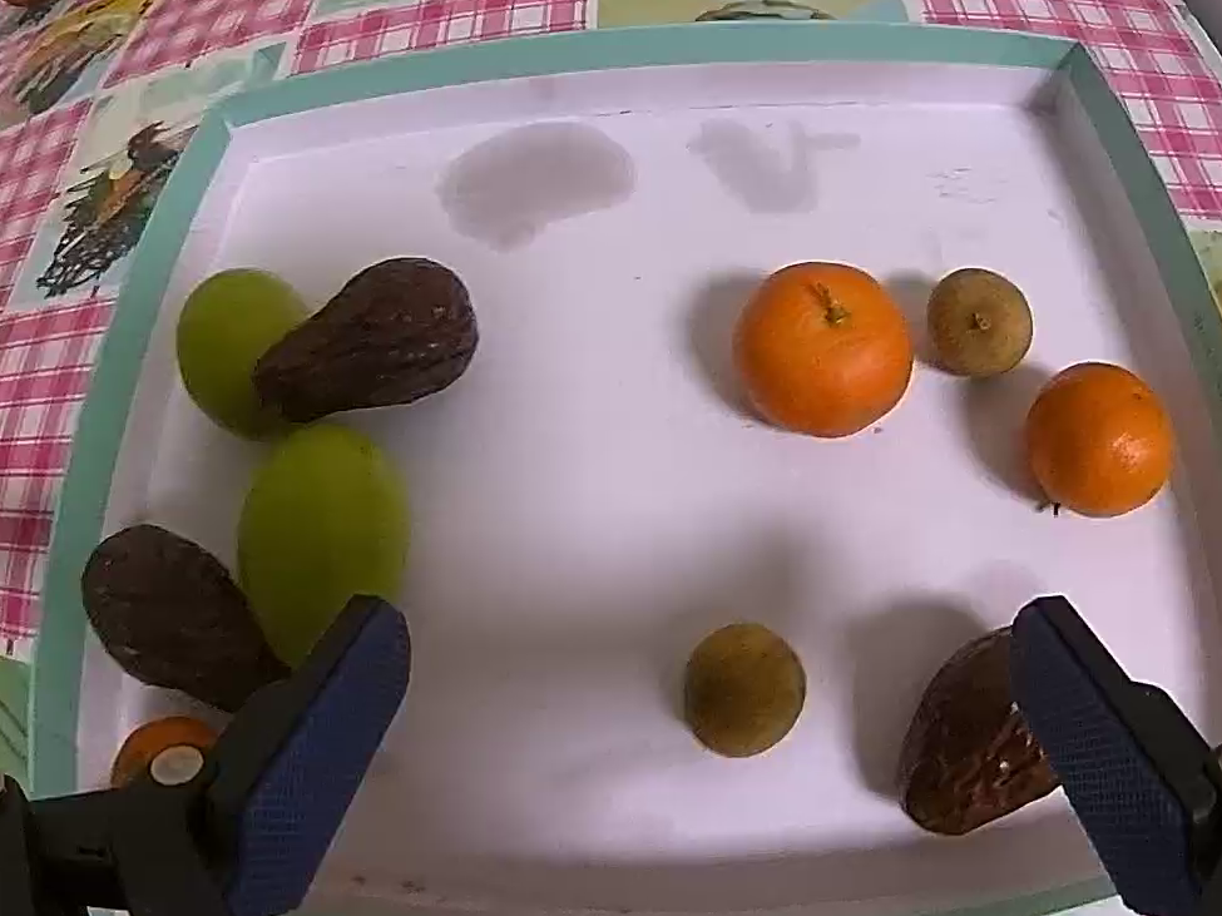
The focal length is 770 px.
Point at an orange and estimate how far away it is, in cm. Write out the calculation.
Location: (821, 346)
Edge pixels: (735, 350), (911, 350)
Apparent size = 911 - 735 = 176 px
True size ≈ 3.8 cm
Depth = focal length × true size / apparent size = 770 × 3.8 / 176 = 16.6 cm
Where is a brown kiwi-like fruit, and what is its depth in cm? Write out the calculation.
Location: (981, 323)
Edge pixels: (980, 268), (980, 376)
Apparent size = 376 - 268 = 108 px
True size ≈ 2.6 cm
Depth = focal length × true size / apparent size = 770 × 2.6 / 108 = 18.5 cm
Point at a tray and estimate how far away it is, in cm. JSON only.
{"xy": [613, 187], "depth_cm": 21.8}
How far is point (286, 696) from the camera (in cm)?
7.7
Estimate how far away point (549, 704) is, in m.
0.152
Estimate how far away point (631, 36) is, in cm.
21.4
